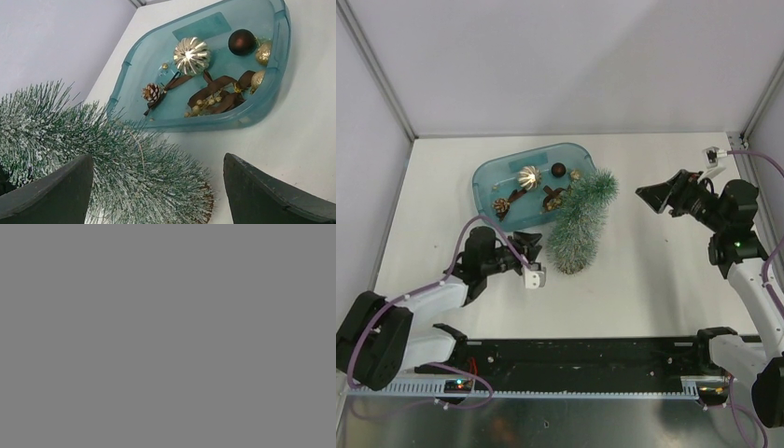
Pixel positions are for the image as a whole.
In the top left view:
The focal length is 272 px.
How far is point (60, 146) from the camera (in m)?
0.225
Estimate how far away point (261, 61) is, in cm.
45.5
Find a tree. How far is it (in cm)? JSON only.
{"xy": [109, 161], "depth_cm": 25.8}
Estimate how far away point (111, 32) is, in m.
0.921
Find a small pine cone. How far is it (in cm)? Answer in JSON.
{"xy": [153, 93], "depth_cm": 59.9}
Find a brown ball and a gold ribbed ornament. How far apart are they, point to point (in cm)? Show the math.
Brown ball: pixel (241, 41), depth: about 48.1 cm
Gold ribbed ornament: pixel (191, 54), depth: about 51.8 cm
Difference across the image: about 8.6 cm
Depth difference = 51.8 - 48.1 = 3.7 cm
Distance = sqrt(difference across the image^2 + depth difference^2) = sqrt(8.6^2 + 3.7^2) = 9.4 cm
